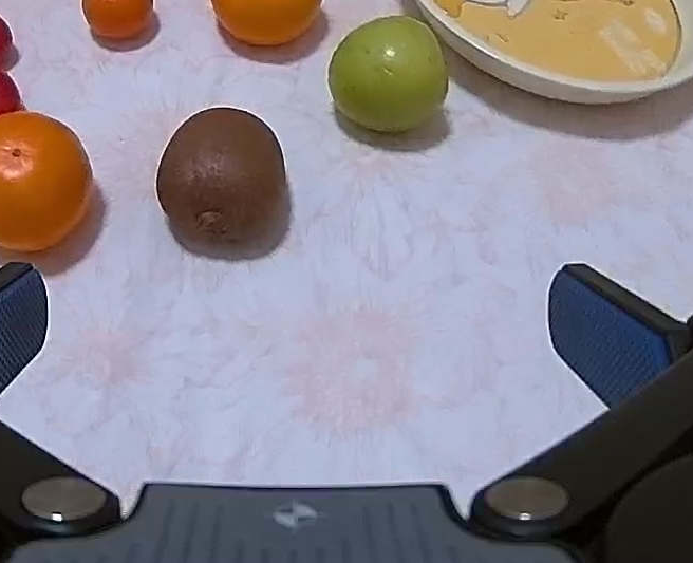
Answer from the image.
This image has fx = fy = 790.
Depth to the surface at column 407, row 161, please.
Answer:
0.367 metres.
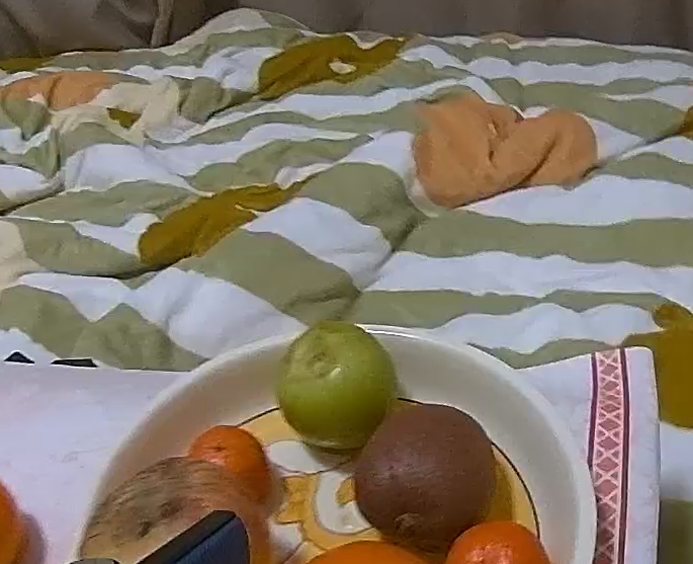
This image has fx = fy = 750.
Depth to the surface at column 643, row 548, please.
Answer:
0.256 metres.
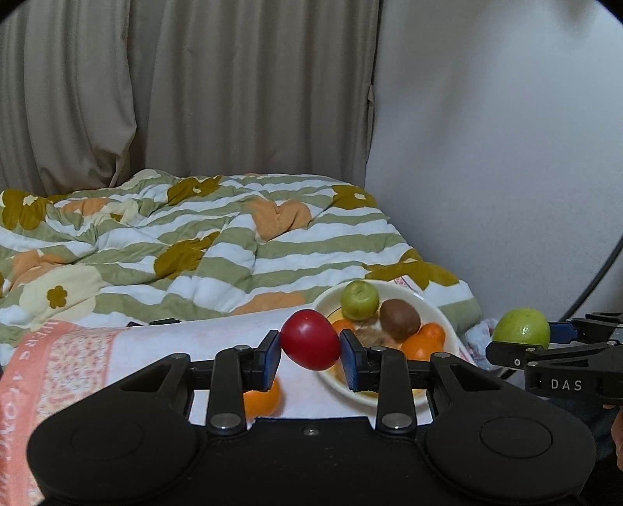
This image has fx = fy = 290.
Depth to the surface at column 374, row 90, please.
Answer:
1.144 metres.
